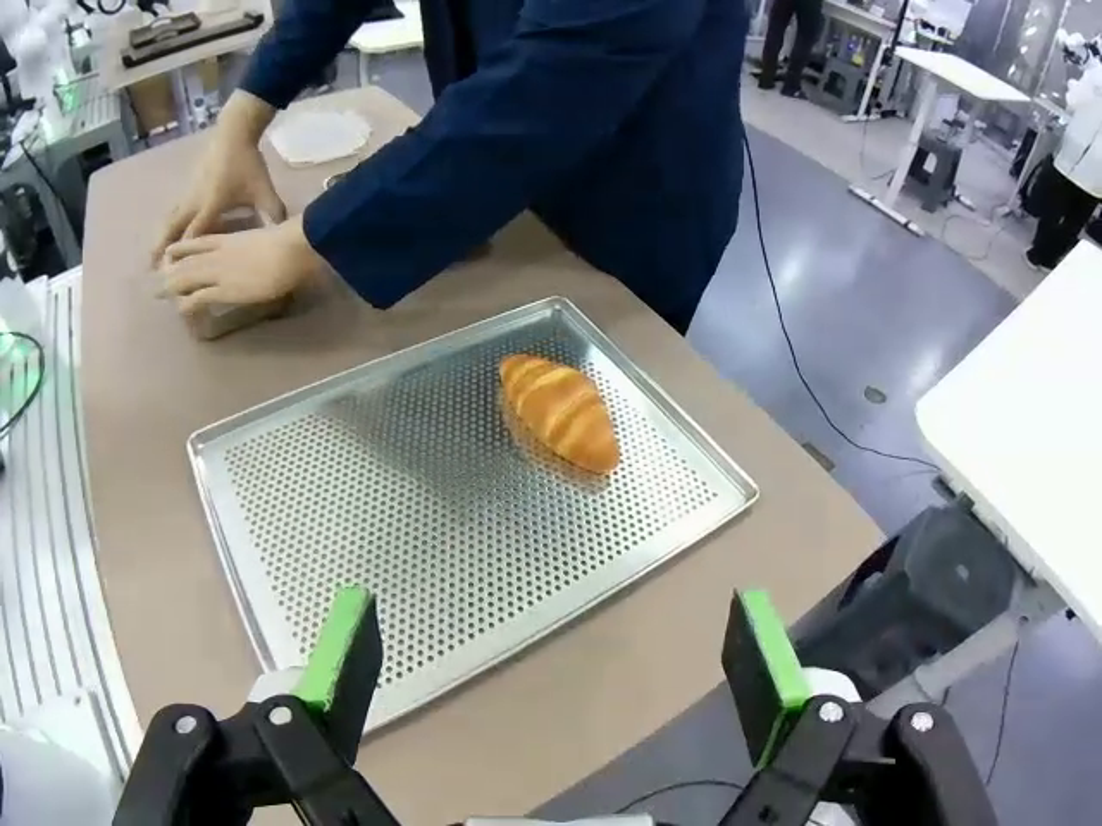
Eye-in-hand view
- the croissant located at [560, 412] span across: 6.5 cm
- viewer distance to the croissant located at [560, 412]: 50.6 cm
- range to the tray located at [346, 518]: 47.2 cm
